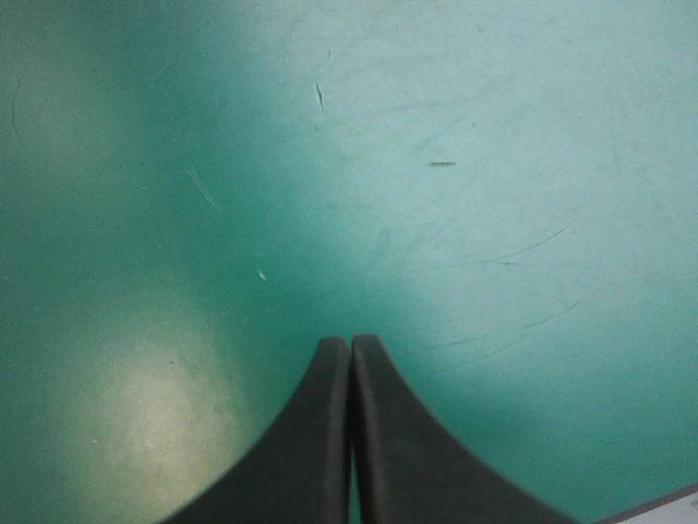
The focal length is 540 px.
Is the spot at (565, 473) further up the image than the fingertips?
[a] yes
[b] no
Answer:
b
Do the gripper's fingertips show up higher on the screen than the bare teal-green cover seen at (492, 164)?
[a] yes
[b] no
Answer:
b
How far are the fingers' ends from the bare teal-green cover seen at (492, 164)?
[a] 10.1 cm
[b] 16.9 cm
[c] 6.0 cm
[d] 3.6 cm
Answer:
a
